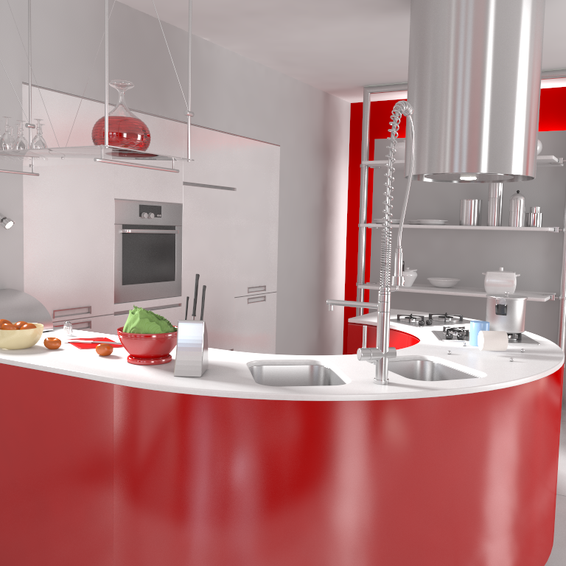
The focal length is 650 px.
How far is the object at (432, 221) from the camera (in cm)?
523.0
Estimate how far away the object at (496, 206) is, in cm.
501.0
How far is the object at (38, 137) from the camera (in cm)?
255.6
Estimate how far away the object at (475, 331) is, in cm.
279.2
